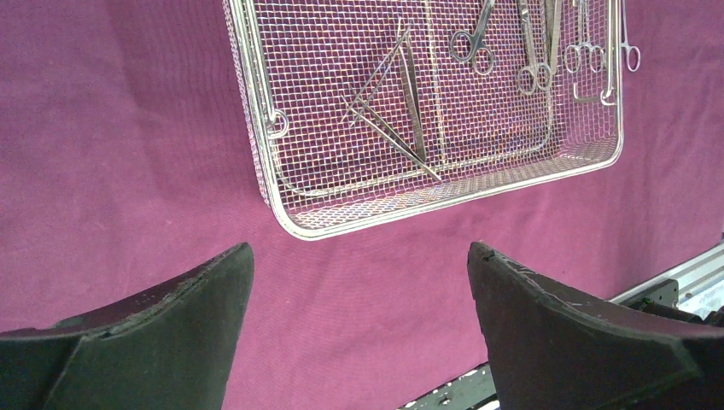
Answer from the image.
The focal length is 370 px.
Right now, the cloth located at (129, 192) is 0.178 meters from the gripper tips.
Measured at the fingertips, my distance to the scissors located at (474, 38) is 0.281 meters.
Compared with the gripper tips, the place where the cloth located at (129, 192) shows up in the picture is higher.
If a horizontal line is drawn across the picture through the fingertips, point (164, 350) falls below it.
